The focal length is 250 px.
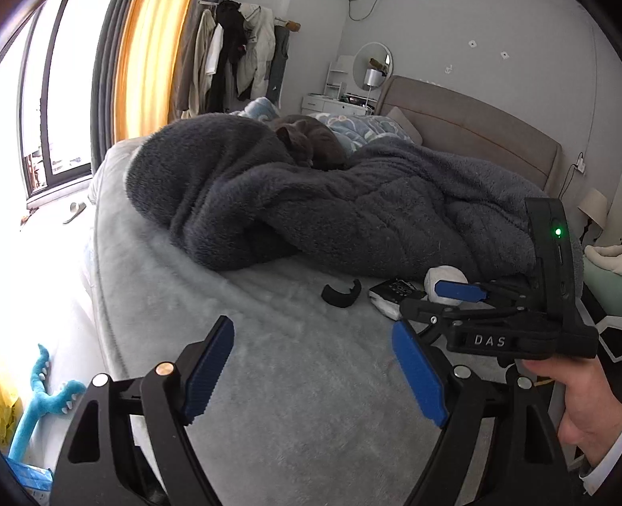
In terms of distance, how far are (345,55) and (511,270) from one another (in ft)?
8.688

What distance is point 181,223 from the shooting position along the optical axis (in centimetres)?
27.4

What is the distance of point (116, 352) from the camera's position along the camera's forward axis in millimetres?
170

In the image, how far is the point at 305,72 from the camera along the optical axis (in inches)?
77.21

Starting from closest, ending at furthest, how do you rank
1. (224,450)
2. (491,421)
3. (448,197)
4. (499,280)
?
(224,450) → (491,421) → (499,280) → (448,197)

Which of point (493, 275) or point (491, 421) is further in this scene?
point (493, 275)

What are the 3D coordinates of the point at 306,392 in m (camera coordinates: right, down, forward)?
(-0.004, 0.114, 0.178)

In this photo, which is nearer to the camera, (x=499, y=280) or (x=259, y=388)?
(x=259, y=388)

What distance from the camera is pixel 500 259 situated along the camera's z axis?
0.314 m

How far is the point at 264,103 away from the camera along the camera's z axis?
1.807ft

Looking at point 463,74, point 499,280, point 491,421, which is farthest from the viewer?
point 463,74

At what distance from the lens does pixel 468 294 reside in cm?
21.5

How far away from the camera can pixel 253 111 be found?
552mm

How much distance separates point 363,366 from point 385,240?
0.171 m

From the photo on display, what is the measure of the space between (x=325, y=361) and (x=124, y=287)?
0.242 m

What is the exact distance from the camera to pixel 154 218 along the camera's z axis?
0.931ft

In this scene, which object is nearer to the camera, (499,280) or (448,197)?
(499,280)

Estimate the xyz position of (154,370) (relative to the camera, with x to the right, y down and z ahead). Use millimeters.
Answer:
(-55, 41, 66)

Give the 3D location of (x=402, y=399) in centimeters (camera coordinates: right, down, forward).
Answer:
(8.3, 13.1, 18.2)

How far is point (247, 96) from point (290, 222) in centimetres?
199.8

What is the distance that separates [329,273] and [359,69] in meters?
2.511

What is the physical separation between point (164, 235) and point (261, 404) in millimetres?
278

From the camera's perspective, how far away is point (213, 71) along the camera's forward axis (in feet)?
3.805
